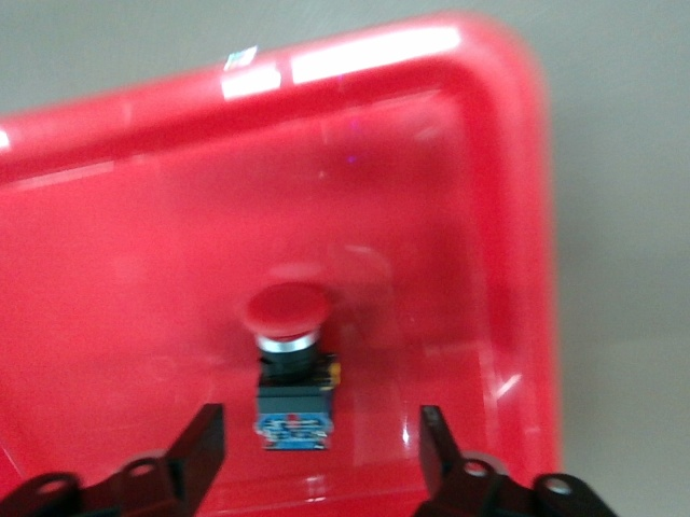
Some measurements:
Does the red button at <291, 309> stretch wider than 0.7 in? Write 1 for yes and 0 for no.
1
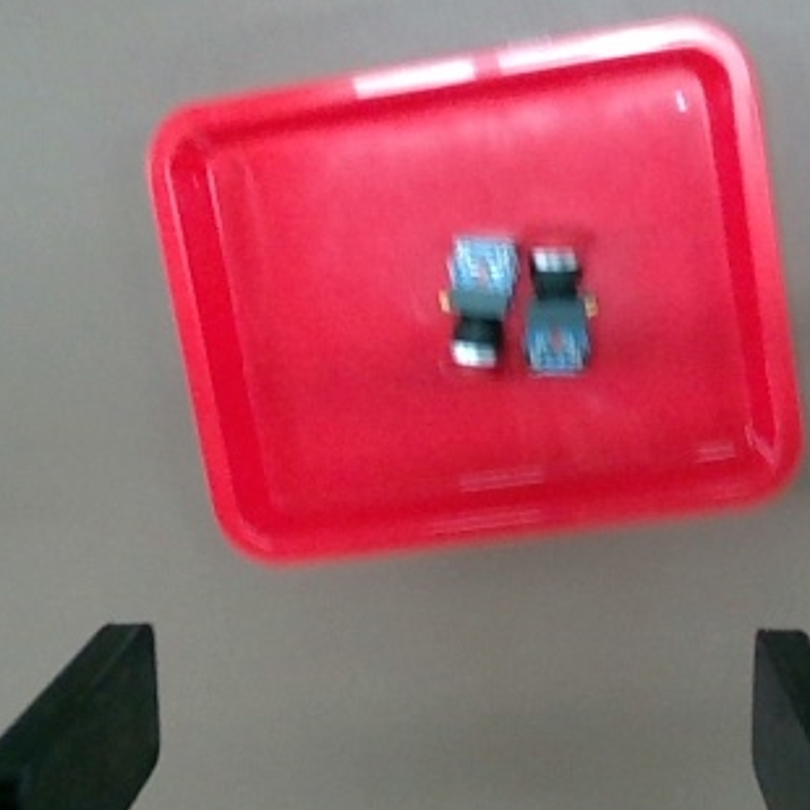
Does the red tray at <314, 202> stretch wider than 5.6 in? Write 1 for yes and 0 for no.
1
